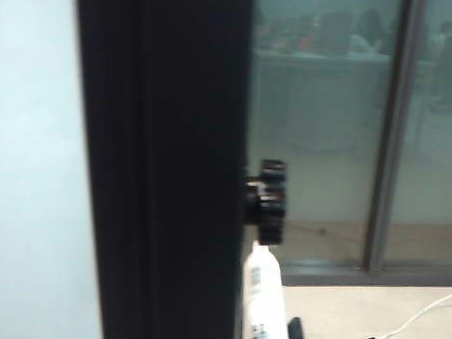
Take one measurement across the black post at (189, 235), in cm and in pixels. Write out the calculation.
Actual size: about 3.8 cm
Edge pixels: (95, 235), (242, 235)
Apparent size = 242 - 95 = 147 px
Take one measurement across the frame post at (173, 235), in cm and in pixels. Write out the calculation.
Actual size: about 3.8 cm
Edge pixels: (95, 235), (242, 235)
Apparent size = 242 - 95 = 147 px
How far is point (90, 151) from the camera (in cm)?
10.7
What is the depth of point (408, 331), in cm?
163.6
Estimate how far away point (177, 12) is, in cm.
8.7
